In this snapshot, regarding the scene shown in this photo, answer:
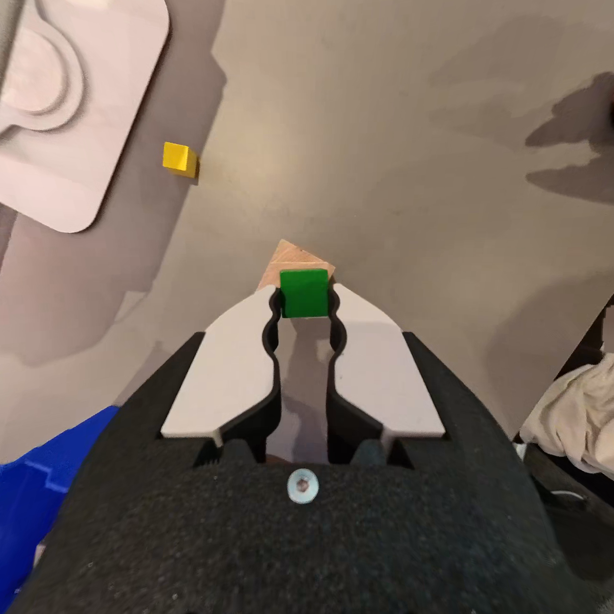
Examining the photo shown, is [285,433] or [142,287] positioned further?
[285,433]

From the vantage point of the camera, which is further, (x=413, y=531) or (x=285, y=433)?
(x=285, y=433)

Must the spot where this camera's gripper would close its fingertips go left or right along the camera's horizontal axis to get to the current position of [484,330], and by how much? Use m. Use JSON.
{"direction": "right", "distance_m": 0.193}

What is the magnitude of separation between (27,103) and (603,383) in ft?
2.529

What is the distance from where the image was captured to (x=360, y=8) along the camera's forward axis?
224 millimetres

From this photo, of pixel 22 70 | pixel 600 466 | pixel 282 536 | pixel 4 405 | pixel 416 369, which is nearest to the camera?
pixel 282 536

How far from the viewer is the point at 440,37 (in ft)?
0.752

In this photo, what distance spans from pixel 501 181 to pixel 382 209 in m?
0.119

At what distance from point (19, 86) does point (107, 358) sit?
24.8 centimetres

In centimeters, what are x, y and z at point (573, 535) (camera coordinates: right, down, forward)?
(40.4, 34.8, 39.1)

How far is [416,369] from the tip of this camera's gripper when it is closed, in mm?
79

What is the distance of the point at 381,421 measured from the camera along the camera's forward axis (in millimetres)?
64

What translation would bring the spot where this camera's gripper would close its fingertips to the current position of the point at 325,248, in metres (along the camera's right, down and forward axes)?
(0.019, -0.049, 0.116)

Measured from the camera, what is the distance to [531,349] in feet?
0.931

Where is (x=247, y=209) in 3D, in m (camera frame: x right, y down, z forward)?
(-0.058, -0.095, 0.251)

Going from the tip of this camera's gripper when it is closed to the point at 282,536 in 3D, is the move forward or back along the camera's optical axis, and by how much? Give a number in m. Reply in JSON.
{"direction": "back", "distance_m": 0.100}

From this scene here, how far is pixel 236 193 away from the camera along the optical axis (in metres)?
0.248

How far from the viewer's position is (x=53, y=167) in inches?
9.28

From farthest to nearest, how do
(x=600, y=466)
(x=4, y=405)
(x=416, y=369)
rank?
(x=600, y=466) > (x=4, y=405) > (x=416, y=369)

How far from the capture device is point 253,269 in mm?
262

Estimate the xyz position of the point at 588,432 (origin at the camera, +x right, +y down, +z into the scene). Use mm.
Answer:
(473, 210, 432)

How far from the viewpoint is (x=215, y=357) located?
8.3 cm

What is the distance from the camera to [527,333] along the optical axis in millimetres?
281

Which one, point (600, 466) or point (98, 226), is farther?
point (600, 466)

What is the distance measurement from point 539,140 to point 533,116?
0.075 ft

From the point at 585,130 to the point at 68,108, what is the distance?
0.473 metres

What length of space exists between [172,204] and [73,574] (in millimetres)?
268
